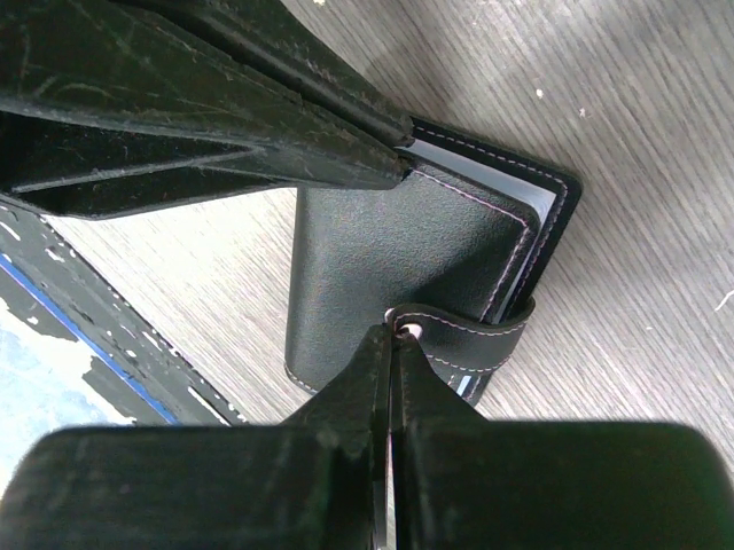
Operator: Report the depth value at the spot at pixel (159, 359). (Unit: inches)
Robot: 11.3 in
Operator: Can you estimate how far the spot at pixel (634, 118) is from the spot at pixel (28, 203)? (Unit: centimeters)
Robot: 13.4 cm
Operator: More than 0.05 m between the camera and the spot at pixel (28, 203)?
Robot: yep
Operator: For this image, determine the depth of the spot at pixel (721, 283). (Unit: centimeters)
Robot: 12.8 cm
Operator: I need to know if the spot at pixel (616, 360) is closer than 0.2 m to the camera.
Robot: yep
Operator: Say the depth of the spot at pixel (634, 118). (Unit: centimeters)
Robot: 11.6 cm
